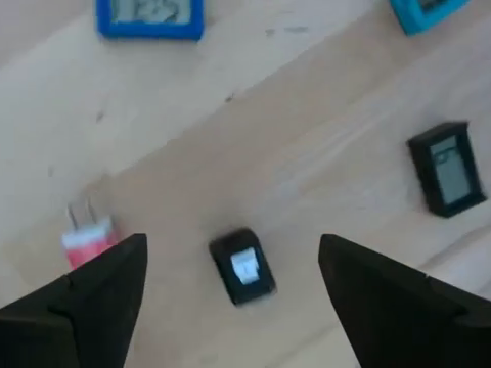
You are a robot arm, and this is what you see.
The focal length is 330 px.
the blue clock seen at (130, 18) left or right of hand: left
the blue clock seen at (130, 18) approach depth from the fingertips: 0.112 m
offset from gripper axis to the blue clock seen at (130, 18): left by 0.051 m / up by 0.082 m
